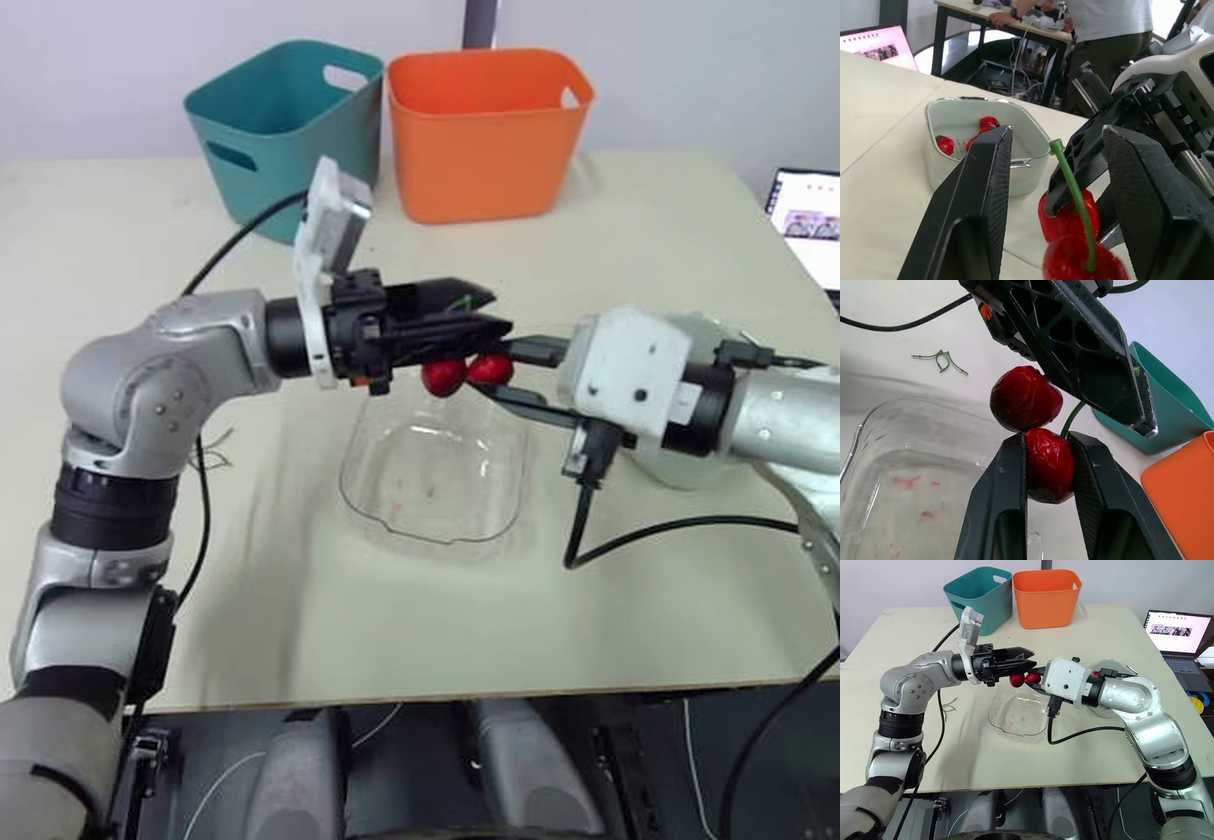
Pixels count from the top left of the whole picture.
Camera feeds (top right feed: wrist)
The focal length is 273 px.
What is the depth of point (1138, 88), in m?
0.137
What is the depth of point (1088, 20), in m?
1.074
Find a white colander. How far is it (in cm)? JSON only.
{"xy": [953, 159], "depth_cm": 28.2}
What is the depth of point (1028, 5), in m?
1.207
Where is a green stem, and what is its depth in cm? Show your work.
Pixel: (1071, 190)
Opposite edges: (1056, 139), (1095, 264)
Size in the image = √((1095 - 1056)² + (264 - 139)²) = 131 px
True size ≈ 4.3 cm
Depth = focal length · true size / size in the image = 273 · 4.3 / 131 = 9.0 cm
